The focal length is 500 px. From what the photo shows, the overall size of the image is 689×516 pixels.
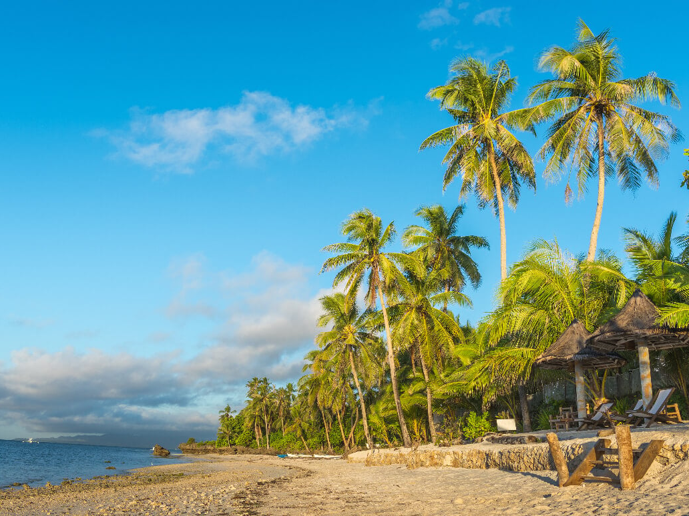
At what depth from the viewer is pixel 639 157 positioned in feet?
66.8

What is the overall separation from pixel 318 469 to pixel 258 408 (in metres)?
42.6

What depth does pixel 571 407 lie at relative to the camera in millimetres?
16447

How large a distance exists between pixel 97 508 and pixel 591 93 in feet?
73.5

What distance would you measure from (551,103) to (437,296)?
1005cm

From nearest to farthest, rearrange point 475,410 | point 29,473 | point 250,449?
1. point 475,410
2. point 29,473
3. point 250,449

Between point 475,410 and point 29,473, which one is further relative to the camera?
point 29,473

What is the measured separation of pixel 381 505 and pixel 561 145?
16335 mm

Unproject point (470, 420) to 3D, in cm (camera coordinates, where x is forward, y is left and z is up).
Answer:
(1976, -491, -636)

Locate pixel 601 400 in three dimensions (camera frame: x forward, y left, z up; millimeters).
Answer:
(13338, -6743, -3739)

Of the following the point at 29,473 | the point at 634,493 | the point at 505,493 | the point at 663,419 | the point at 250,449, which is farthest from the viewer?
the point at 250,449

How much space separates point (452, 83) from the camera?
80.5ft

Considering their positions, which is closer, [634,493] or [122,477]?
[634,493]

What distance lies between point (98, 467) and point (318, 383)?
19.9 m

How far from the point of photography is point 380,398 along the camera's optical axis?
3263cm

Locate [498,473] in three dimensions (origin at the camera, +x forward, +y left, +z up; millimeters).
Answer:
(10580, -3213, -4502)

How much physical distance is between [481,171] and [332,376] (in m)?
21.2

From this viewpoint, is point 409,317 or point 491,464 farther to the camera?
point 409,317

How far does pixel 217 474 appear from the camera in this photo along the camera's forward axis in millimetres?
26018

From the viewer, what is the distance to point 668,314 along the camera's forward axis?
10.8 metres

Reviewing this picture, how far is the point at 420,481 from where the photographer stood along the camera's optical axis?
11960 mm

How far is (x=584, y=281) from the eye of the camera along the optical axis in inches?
672

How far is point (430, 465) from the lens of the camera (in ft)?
48.3
